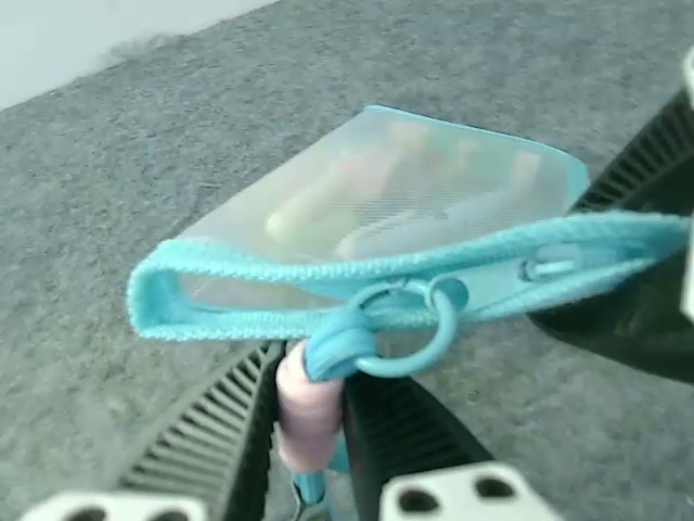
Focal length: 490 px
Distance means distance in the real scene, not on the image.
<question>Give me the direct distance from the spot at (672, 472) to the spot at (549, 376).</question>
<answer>around 4.8 cm</answer>
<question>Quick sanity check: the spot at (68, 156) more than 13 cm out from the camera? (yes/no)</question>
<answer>yes</answer>
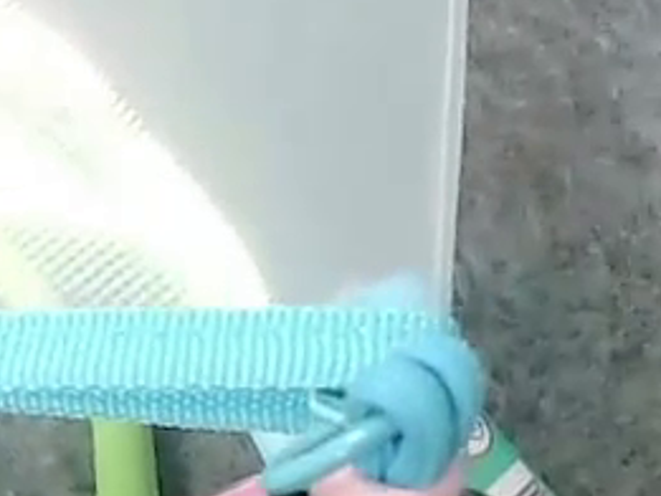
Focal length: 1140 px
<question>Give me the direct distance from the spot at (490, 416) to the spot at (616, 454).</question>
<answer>around 2.3 cm</answer>
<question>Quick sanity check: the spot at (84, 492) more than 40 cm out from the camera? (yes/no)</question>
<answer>no</answer>
